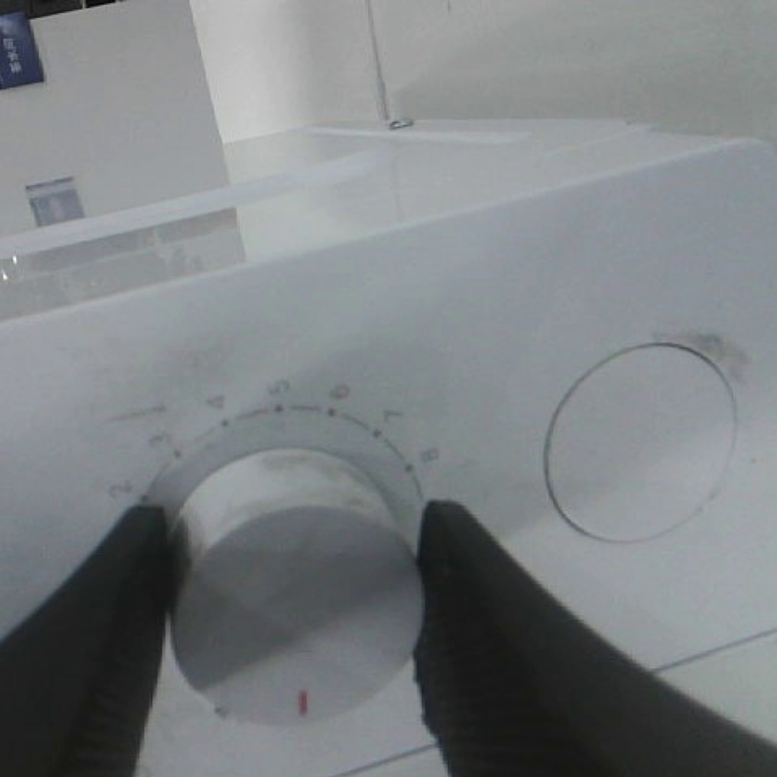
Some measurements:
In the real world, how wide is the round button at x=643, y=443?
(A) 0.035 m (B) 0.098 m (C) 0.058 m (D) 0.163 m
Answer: (A)
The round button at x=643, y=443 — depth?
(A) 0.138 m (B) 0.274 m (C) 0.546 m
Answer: (A)
